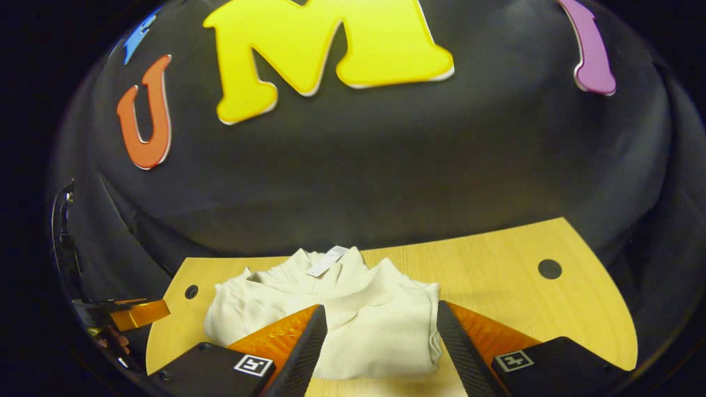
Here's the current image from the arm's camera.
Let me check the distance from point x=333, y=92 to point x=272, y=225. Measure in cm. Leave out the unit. 31.8
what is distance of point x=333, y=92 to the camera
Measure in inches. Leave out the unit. 10.9
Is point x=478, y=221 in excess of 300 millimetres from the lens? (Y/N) Y
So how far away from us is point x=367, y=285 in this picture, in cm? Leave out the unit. 36.3
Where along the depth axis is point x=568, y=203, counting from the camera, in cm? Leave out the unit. 34.4
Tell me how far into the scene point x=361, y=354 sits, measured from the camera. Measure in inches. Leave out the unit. 10.2
